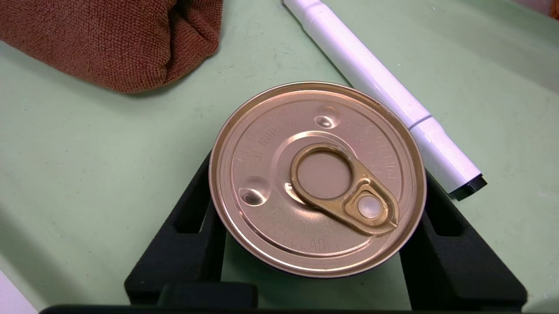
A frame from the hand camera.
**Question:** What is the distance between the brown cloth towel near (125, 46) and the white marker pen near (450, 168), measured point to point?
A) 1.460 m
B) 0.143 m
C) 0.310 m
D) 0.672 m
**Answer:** B

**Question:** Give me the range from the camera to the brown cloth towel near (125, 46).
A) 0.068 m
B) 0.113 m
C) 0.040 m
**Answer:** B

